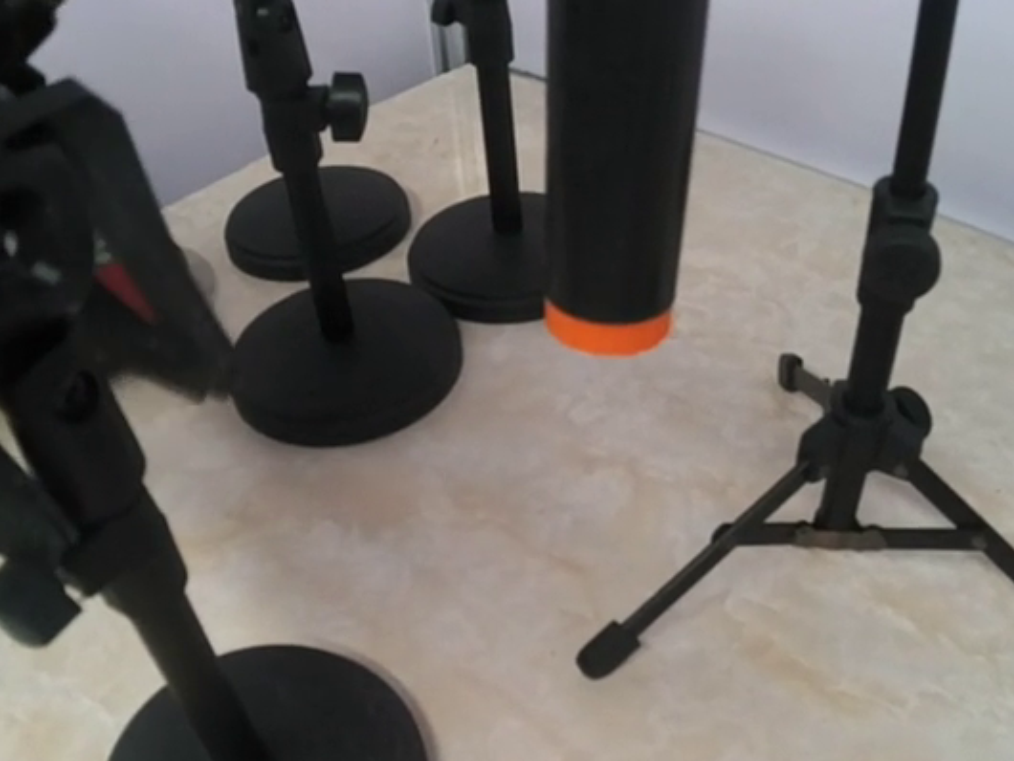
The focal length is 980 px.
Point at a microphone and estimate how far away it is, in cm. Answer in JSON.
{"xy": [622, 56], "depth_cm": 18.7}
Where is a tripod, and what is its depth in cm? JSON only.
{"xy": [873, 429], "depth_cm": 31.1}
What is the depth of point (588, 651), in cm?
33.3
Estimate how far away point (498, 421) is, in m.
0.44
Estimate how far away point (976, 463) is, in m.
0.40
